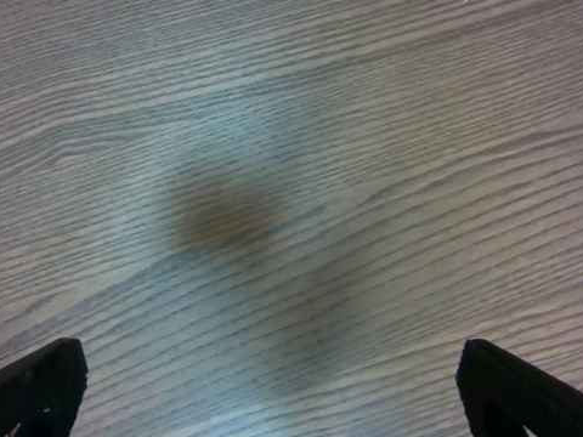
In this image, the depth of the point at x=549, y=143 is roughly 28.8cm.
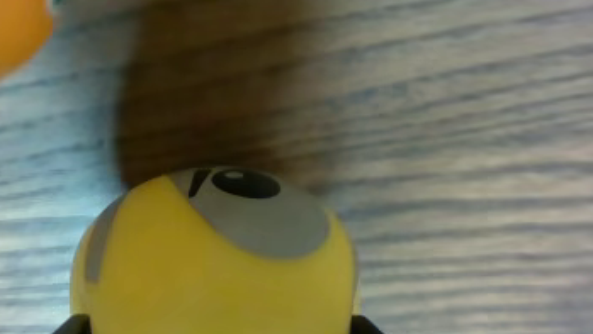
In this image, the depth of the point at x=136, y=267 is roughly 8.3cm.
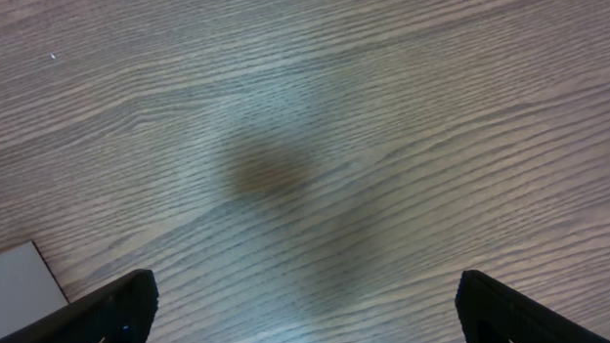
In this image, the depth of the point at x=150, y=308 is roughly 9.2cm.
